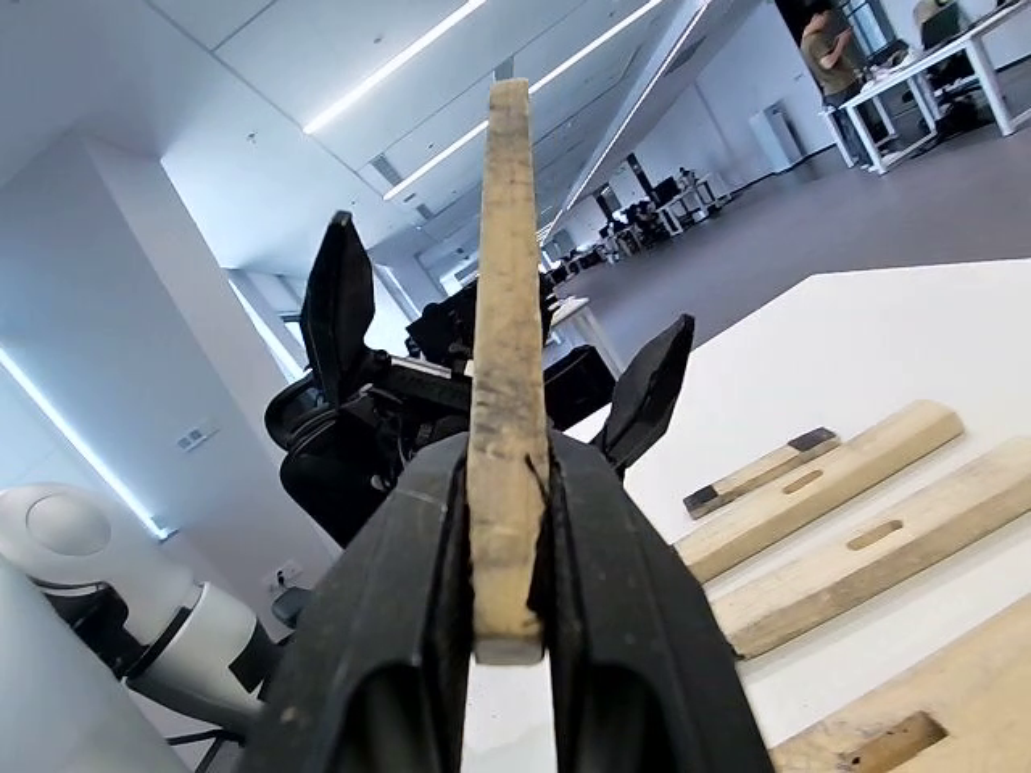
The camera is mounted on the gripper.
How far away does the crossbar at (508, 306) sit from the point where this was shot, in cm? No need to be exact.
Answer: 10 centimeters
